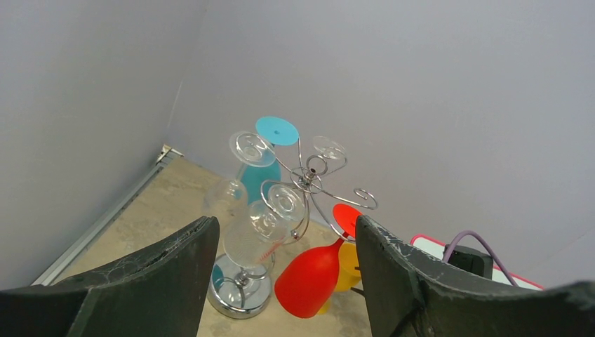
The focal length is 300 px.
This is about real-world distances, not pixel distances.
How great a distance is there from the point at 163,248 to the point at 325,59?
663 millimetres

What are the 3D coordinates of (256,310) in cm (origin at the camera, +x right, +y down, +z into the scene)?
(-9.2, 28.2, 60.9)

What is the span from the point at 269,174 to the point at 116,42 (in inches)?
11.49

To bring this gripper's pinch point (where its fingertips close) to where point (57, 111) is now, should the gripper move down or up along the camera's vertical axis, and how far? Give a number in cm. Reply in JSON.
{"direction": "up", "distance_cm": 10.1}

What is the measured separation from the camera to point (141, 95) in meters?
0.578

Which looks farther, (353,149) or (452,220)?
(452,220)

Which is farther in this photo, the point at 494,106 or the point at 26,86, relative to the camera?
the point at 494,106

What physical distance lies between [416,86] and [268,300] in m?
0.585

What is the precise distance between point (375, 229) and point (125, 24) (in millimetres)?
473

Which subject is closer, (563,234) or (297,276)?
(297,276)

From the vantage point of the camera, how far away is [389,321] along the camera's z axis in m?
0.093

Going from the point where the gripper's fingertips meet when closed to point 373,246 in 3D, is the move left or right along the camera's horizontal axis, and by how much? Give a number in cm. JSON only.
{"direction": "right", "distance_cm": 3.5}

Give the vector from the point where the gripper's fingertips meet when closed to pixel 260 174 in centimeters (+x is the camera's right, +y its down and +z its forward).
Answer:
(-5.9, -2.0, 33.9)

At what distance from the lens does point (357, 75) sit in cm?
69.9

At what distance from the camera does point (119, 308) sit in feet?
0.218

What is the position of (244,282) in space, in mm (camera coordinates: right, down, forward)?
(-120, 233, 630)

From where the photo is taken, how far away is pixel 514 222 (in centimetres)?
87.0

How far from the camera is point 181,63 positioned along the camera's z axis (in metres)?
0.691

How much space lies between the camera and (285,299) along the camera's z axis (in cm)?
44.9

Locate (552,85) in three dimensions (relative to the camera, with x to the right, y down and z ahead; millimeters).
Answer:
(555, -191, 659)

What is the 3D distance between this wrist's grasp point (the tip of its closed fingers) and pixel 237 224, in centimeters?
26.5

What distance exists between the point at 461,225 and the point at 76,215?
961 mm

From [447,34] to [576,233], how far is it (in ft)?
2.360

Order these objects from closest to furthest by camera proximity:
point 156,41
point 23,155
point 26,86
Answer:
1. point 26,86
2. point 23,155
3. point 156,41

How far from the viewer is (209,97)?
774 millimetres

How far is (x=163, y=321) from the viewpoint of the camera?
0.289 feet

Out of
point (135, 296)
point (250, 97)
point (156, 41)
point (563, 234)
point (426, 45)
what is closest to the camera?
point (135, 296)
